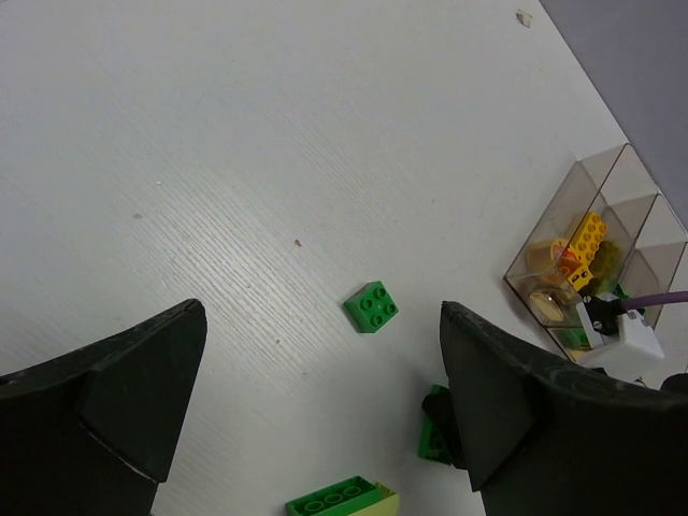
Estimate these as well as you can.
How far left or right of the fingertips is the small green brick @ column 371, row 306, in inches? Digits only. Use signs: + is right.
+1.3
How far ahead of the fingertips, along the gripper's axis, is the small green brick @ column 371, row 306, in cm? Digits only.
10.8
